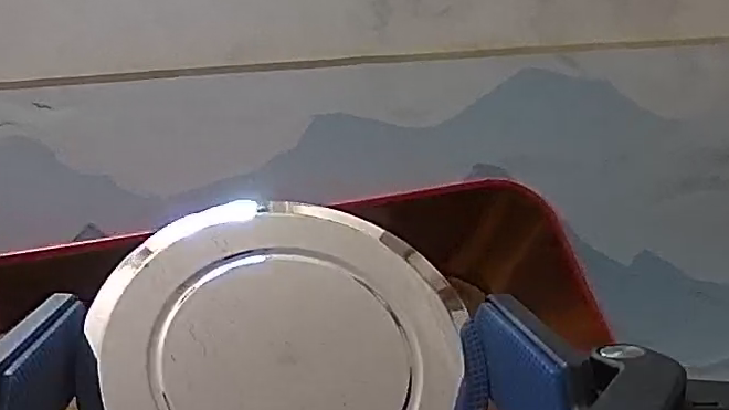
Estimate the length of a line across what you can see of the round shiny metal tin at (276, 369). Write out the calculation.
Real size ≈ 6.2 cm
Endpoints: (98, 363), (462, 377)
Apparent size = √((462 - 98)² + (377 - 363)²) = 364 px
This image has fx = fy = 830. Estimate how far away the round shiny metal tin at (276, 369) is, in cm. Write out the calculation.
Distance from the camera = focal length · real size / apparent size = 830 · 6.2 / 364 = 14.1 cm
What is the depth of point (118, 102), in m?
0.294
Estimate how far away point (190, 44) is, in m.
0.314
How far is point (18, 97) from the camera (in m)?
0.290
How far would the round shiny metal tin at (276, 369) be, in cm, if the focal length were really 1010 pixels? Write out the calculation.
Distance from the camera = focal length · real size / apparent size = 1010 · 6.2 / 364 = 17.2 cm
